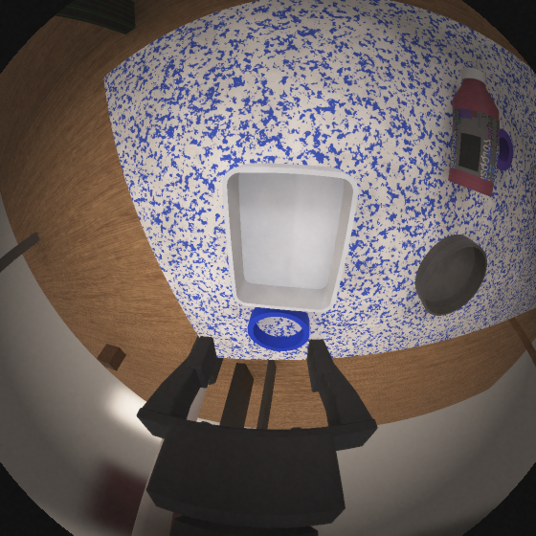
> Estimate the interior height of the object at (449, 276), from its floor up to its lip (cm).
Roughly 2.7 centimeters.
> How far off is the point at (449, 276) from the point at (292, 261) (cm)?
Roughly 24.1 centimeters.
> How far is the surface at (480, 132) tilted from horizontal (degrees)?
Roughly 37 degrees.
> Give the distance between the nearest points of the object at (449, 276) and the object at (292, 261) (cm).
Roughly 12.2 centimeters.
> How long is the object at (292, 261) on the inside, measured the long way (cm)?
Roughly 14.6 centimeters.
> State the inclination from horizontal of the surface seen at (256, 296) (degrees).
Roughly 90 degrees.
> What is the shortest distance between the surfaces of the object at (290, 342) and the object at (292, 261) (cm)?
Roughly 2.5 centimeters.
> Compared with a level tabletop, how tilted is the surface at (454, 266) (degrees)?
Roughly 0 degrees.
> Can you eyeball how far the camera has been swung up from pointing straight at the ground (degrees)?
Roughly 34 degrees.
